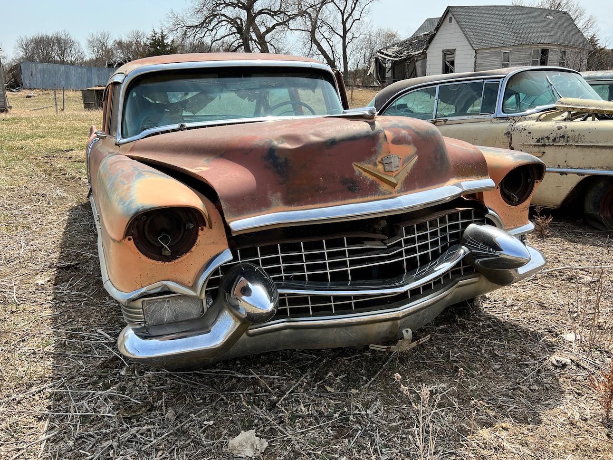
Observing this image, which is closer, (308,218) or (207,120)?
(308,218)

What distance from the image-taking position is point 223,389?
2.26 m

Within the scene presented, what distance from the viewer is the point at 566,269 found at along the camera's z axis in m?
3.67

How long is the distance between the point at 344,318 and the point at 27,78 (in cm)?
3575

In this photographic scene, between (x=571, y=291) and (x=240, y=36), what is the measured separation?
29906 millimetres

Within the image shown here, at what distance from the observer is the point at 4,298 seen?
10.7 feet

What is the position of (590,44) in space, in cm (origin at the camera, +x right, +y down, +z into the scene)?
(1484, -970, 2502)

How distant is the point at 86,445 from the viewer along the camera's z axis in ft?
6.37

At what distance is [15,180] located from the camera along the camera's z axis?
260 inches

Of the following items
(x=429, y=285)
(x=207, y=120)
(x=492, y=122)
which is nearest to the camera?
(x=429, y=285)

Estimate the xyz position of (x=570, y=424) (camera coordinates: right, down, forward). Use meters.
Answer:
(1.13, 0.83, 2.04)

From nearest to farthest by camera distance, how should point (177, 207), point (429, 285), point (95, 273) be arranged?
point (177, 207)
point (429, 285)
point (95, 273)

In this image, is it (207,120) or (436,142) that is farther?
(207,120)

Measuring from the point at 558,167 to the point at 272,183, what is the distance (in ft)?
11.5

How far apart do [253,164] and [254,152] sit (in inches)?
2.4

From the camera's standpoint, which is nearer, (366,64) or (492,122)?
(492,122)

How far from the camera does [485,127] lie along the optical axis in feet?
16.6

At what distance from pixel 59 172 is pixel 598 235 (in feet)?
23.2

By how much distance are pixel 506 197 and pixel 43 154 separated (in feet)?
28.3

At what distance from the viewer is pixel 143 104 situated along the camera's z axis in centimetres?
294

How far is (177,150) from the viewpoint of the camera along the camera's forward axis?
2328mm

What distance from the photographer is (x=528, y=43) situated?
953 inches

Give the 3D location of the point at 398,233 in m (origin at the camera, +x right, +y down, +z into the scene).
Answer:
(0.42, 0.02, 2.18)
